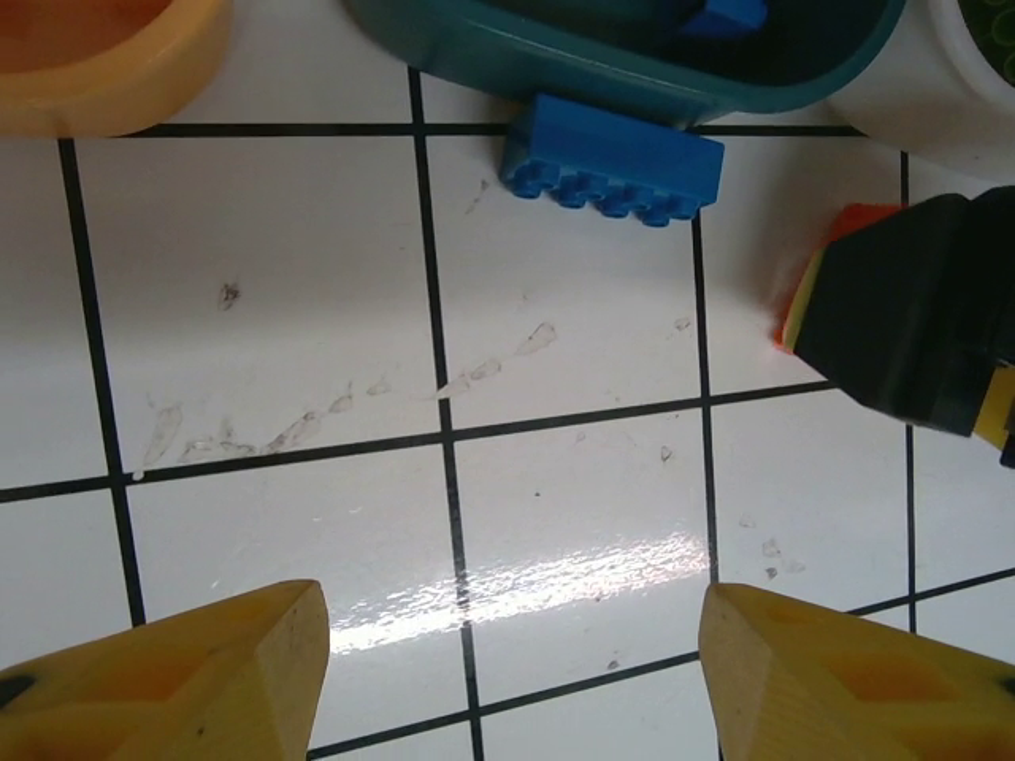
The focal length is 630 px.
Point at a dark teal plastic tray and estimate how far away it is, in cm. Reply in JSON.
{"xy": [593, 51], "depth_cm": 14.3}
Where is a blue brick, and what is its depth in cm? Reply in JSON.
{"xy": [573, 151], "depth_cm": 18.3}
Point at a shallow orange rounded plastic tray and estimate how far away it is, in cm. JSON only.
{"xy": [89, 67], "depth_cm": 11.8}
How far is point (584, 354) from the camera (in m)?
0.222
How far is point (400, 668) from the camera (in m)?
0.212
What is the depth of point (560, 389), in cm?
22.0
